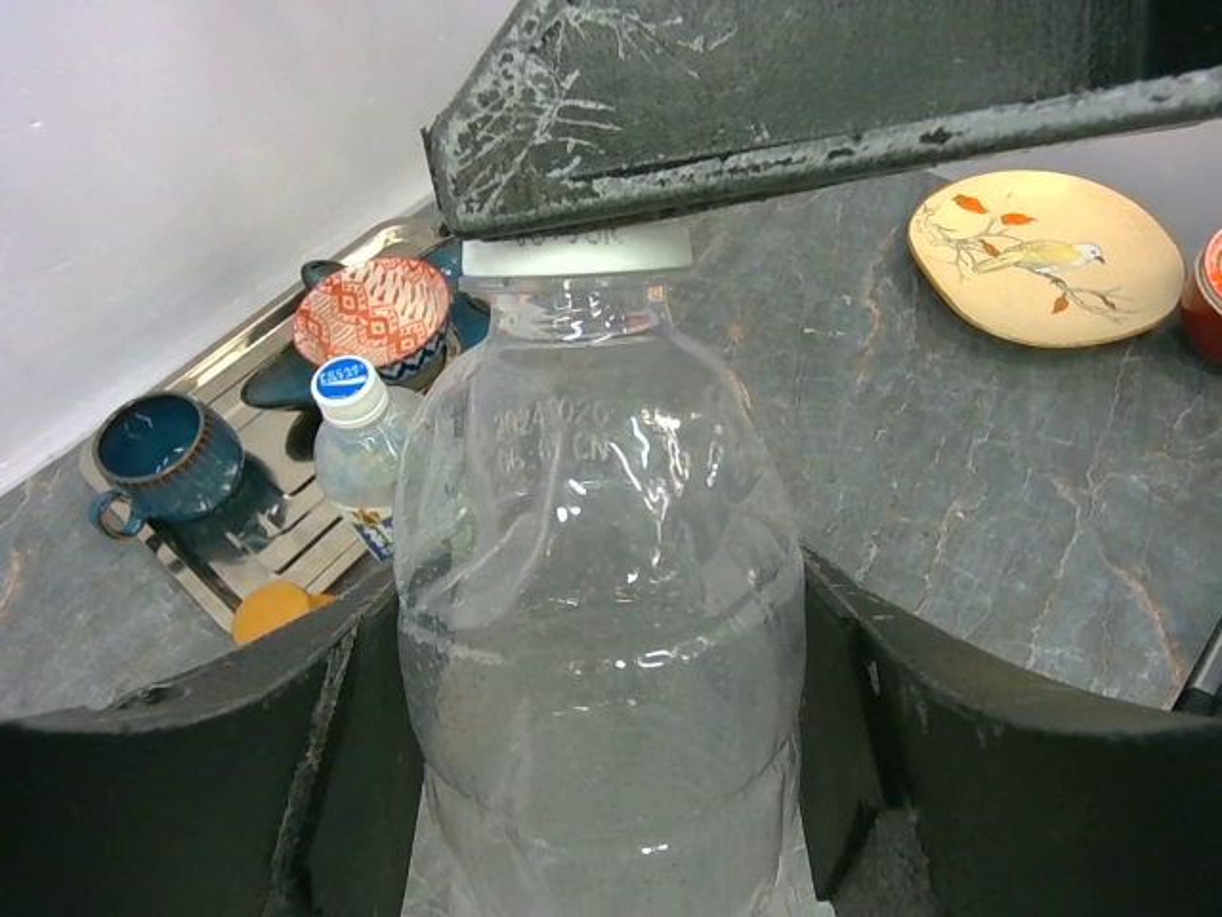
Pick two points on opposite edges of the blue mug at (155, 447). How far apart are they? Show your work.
Real size ≈ 9.1 cm
Edges: (142, 397), (176, 520)
Size in the image = √((176 - 142)² + (520 - 397)²) = 128 px
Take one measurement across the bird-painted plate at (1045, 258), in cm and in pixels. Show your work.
Real size ≈ 19.9 cm
Edges: (915, 258), (1180, 258)
Size in the image = 1180 - 915 = 265 px
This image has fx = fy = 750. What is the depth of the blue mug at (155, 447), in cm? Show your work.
Distance = focal length × real size / size in the image = 750 × 9.1 / 128 = 53.3 cm
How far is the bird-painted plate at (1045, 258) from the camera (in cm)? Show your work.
Distance = focal length × real size / size in the image = 750 × 19.9 / 265 = 56.3 cm
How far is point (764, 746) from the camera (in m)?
0.099
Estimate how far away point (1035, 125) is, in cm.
7.3
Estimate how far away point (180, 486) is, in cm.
50.1
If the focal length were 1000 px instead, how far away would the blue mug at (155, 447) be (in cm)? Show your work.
Distance = focal length × real size / size in the image = 1000 × 9.1 / 128 = 71.1 cm
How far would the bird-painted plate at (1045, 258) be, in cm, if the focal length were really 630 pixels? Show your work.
Distance = focal length × real size / size in the image = 630 × 19.9 / 265 = 47.3 cm
